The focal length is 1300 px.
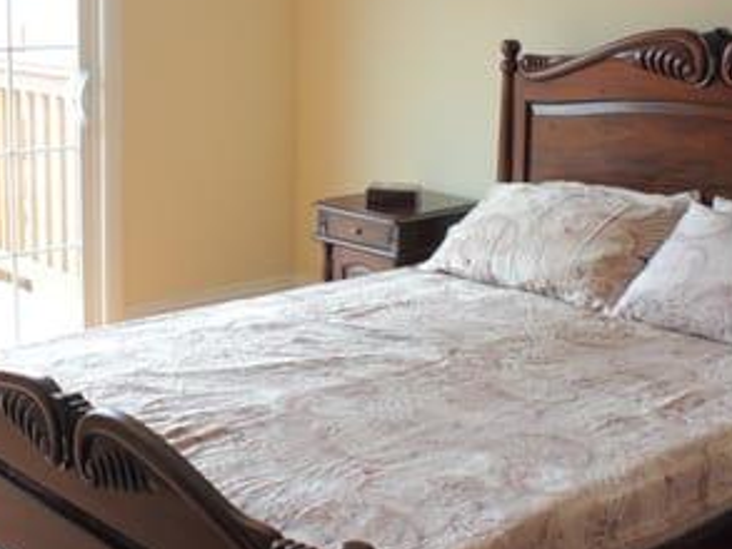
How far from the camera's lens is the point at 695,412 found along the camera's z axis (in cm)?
289

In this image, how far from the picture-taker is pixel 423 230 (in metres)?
4.49

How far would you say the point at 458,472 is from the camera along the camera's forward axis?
2499 mm

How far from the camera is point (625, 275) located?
3.70 m

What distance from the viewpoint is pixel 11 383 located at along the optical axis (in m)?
2.69

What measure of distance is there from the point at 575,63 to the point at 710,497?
72.6 inches

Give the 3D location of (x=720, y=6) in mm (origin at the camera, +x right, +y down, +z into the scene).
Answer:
(1055, -803, 3938)

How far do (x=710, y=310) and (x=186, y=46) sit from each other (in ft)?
8.09

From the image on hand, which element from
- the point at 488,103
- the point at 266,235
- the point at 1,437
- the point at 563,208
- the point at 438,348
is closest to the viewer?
the point at 1,437

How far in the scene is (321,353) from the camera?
3.23 m

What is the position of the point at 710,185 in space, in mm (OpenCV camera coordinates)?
(1009, -262, 3897)

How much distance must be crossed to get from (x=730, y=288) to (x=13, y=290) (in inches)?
104

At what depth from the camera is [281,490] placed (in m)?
2.40

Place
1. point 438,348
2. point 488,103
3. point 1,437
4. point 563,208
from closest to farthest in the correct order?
1. point 1,437
2. point 438,348
3. point 563,208
4. point 488,103

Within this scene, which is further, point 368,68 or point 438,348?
point 368,68

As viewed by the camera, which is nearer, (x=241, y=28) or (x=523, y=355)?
(x=523, y=355)

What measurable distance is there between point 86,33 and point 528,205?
1.81 meters

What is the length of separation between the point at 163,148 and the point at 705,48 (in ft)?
7.05

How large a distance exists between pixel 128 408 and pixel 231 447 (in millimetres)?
329

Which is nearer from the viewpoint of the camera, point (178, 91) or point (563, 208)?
point (563, 208)

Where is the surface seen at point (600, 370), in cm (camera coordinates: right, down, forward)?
(56, 23, 316)

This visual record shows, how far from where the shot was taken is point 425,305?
371 centimetres

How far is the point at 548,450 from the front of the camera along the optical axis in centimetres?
263
